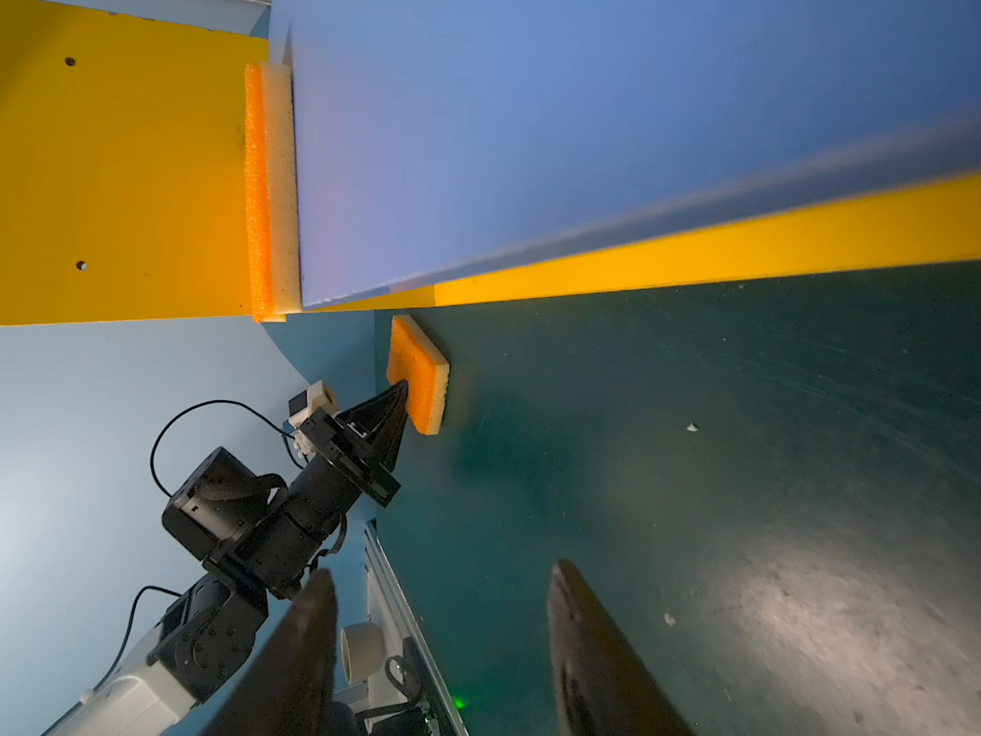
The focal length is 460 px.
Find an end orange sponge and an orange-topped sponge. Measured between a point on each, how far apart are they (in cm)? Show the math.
End orange sponge: pixel (271, 124), depth ≈ 22.6 cm
Orange-topped sponge: pixel (417, 365), depth ≈ 44.4 cm
Gap across the image ≈ 14.3 cm
Depth gap = 44.4 − 22.6 = 21.8 cm
Straight-line distance = √(gap across the image² + depth gap²) = √(14.3² + 21.8²) = 26.1 cm
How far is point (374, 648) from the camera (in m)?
0.654
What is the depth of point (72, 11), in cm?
31.3
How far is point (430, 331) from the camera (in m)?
0.463
